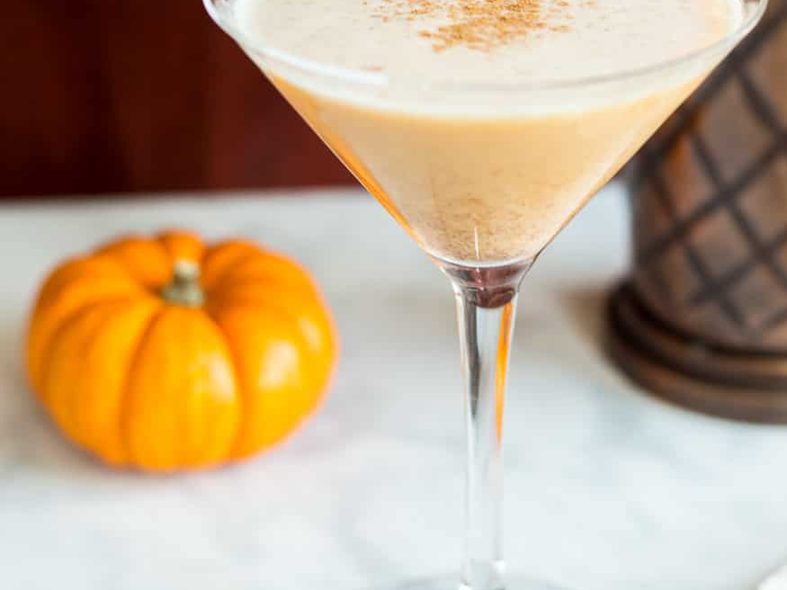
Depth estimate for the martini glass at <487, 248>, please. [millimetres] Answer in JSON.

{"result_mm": 511}

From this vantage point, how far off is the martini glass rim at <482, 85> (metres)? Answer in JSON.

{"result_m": 0.452}

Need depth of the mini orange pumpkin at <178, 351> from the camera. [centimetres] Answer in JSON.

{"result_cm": 59.0}

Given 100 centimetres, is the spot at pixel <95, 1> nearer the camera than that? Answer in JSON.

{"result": true}

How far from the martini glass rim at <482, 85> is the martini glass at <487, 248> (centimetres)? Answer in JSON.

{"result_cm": 6.6}

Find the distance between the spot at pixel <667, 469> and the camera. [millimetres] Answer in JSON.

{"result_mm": 613}

